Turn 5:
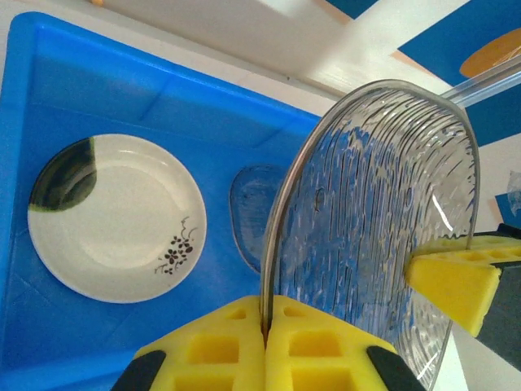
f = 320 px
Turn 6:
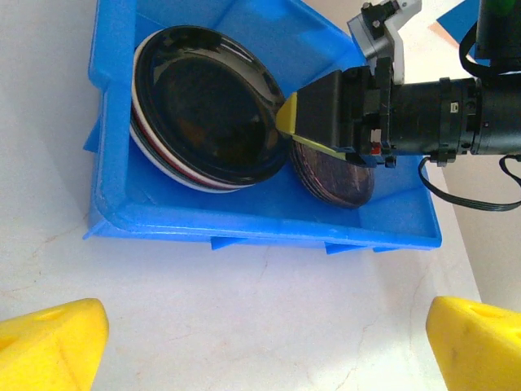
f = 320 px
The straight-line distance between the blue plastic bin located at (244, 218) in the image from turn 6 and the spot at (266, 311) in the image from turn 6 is 14.5 cm.
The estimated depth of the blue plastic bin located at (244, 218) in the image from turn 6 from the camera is 18.9 cm.
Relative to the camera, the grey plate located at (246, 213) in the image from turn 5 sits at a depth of 37.5 cm.
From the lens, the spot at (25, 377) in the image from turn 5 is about 21.8 cm away.
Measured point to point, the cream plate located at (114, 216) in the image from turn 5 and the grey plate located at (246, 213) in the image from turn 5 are 14.6 cm apart.
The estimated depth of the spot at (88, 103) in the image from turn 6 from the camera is 24.9 cm.
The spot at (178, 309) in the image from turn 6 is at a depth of 24.7 cm.
